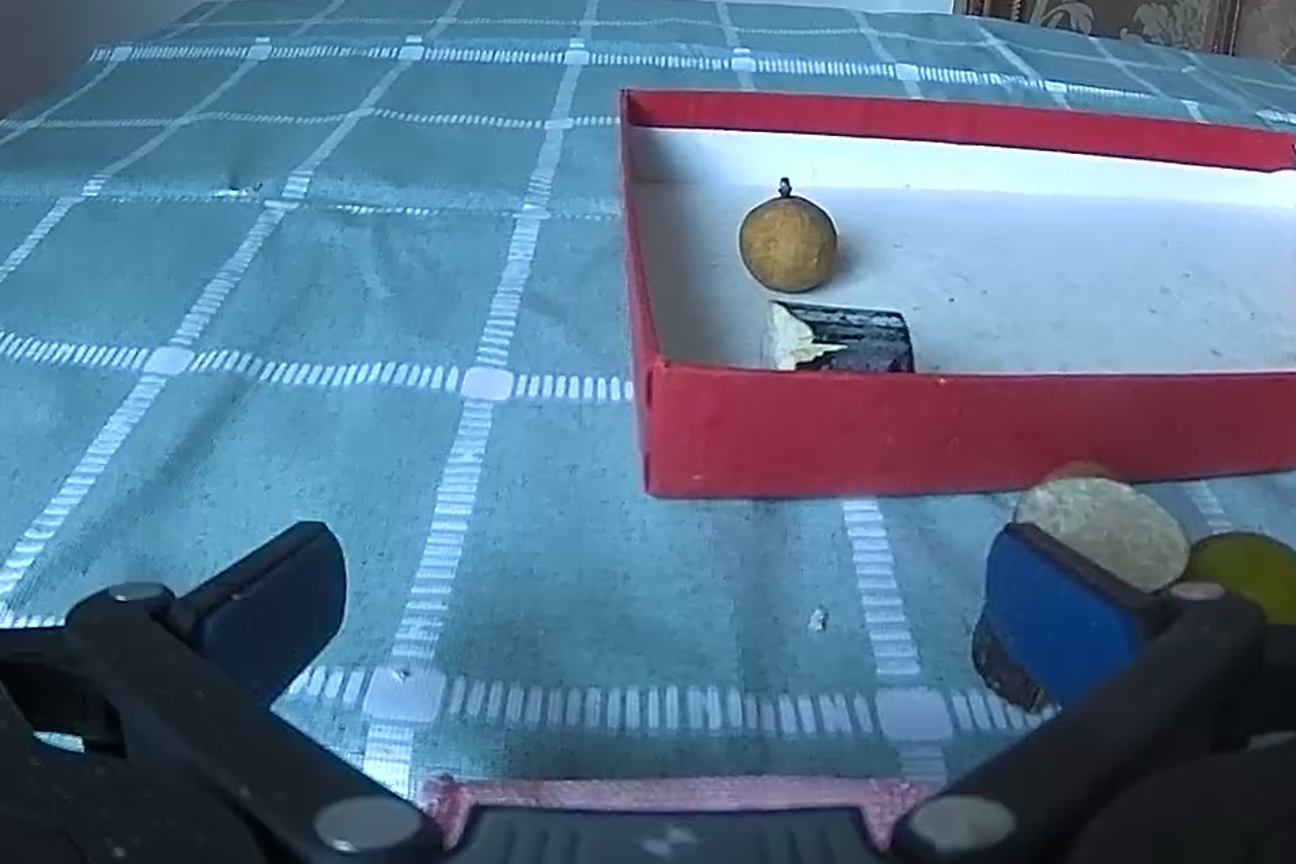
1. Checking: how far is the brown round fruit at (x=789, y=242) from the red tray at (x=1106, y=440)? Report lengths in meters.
That's roughly 0.110m.
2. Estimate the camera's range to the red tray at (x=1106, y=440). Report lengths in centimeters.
I'd say 21.5cm.
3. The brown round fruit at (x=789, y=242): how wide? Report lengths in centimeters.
Something like 3.1cm.
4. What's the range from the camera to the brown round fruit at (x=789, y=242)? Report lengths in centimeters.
The camera is 29.0cm from the brown round fruit at (x=789, y=242).
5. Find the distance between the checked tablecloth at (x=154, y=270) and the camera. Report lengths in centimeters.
About 29.9cm from the camera.
